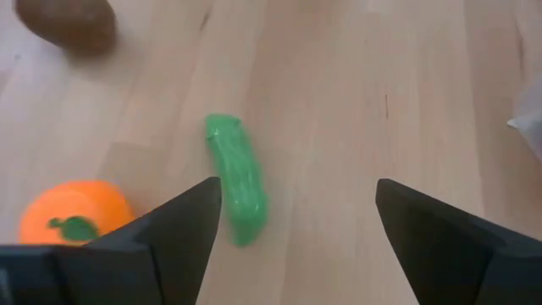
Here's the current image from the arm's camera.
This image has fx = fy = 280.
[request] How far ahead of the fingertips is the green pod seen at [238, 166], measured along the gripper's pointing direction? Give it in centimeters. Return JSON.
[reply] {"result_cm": 6.6}
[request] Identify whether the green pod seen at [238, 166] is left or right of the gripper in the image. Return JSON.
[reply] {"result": "left"}
